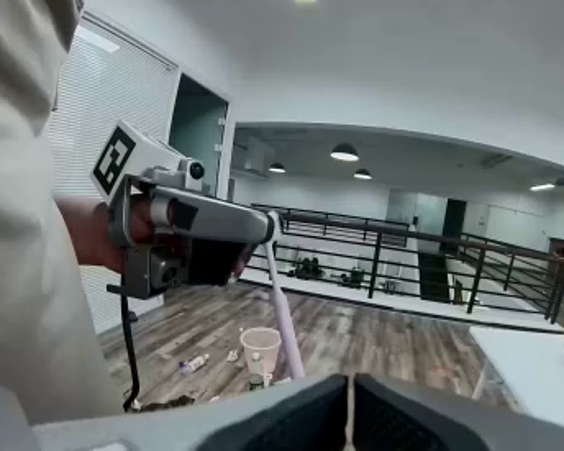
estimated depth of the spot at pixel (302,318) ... 7.8 ft
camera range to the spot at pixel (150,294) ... 0.7 ft
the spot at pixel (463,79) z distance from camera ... 7.1 ft
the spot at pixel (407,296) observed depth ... 9.7 ft
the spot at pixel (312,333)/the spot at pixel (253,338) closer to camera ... The spot at pixel (253,338)
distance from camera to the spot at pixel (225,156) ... 10.9 ft
